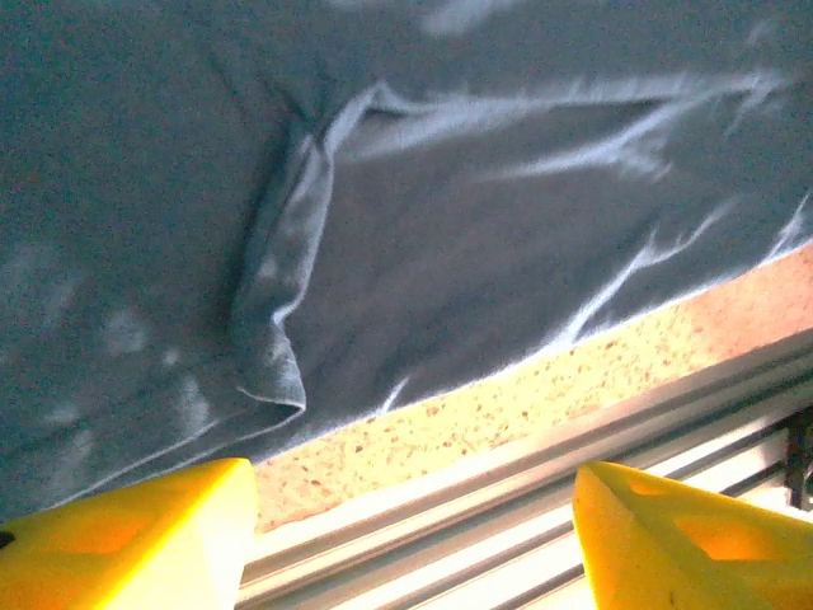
Operator: how far is the blue shirt at pixel x=419, y=254 off the gripper centerline, left or right?
Robot: 2 millimetres to the right.
Operator: What's the along-axis gap between the gripper tips and the blue shirt at pixel x=419, y=254?
Robot: Roughly 106 millimetres.
Operator: How much up or down, in gripper terms, separates the jaws' aim from the blue shirt at pixel x=419, y=254?
Robot: 5 millimetres up.
